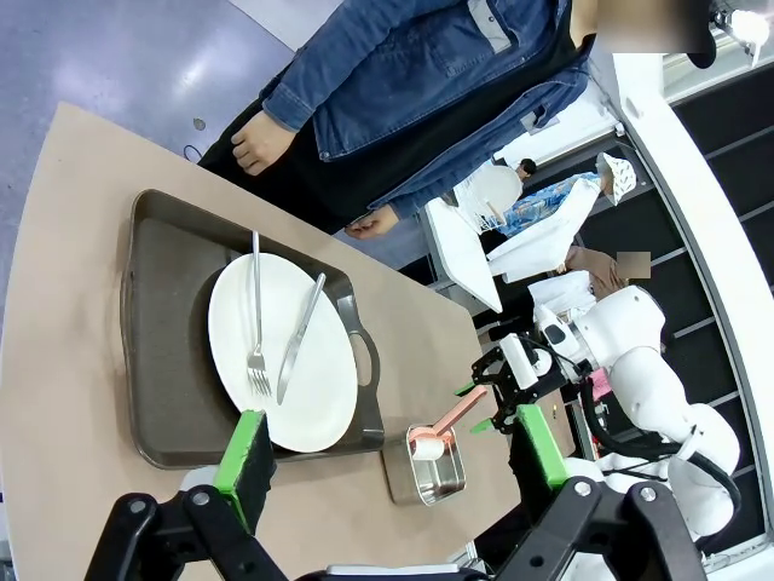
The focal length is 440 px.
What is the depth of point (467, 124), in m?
0.644
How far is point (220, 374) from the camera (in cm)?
41.8
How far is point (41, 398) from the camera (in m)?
0.266
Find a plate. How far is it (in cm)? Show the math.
Position in the image: (304, 364)
Endpoints: (236, 261), (329, 447)
Size in the image = √((329 - 236)² + (447 - 261)²) = 208 px
True size ≈ 25.1 cm
Distance = focal length · true size / size in the image = 440 · 25.1 / 208 = 53.1 cm
